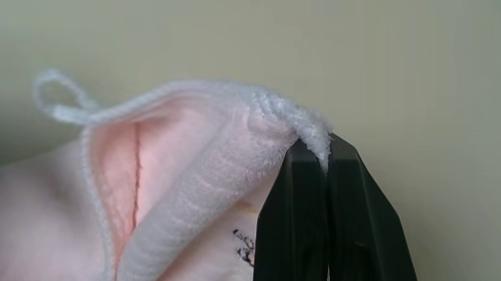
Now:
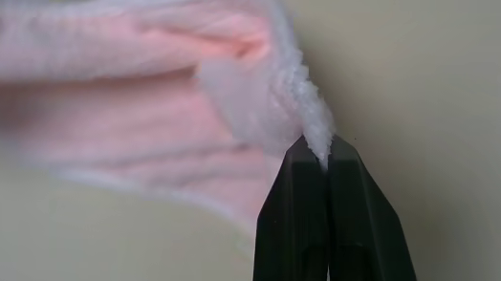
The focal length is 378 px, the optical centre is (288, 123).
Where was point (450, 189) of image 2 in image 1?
[448, 260]
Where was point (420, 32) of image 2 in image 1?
[403, 130]
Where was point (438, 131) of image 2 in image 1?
[430, 210]
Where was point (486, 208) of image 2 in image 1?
[482, 274]
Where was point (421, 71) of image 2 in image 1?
[408, 161]
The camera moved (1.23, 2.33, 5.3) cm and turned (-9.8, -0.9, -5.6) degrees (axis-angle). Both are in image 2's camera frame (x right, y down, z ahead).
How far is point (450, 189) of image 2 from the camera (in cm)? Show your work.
Match in image 1: (448, 260)
Lens distortion: small
With the camera's turn undone = (448, 260) rotated by (9.8, 0.9, 5.6) degrees = (437, 206)
Shift in y = 206 - 189 = 17 px
Pixels from centre = 206 - 123 = 83 px
Depth = (focal length × move down - pixels from centre × move ahead) / shift = (378 × 2.33 - 83 × 5.3) / 17 = (880.74 - 439.9) / 17 = 440.84 / 17 = 25.9 cm
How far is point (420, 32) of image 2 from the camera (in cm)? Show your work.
Match in image 1: (403, 130)
Lens distortion: small
With the camera's turn undone = (403, 130) rotated by (9.8, 0.9, 5.6) degrees = (413, 77)
Shift in y = 77 - 32 = 45 px
Pixels from centre = 77 - 123 = -46 px
Depth = (focal length × move down - pixels from centre × move ahead) / shift = (378 × 2.33 - (-46) × 5.3) / 45 = (880.74 - (-243.8)) / 45 = 1124.54 / 45 = 25.0 cm
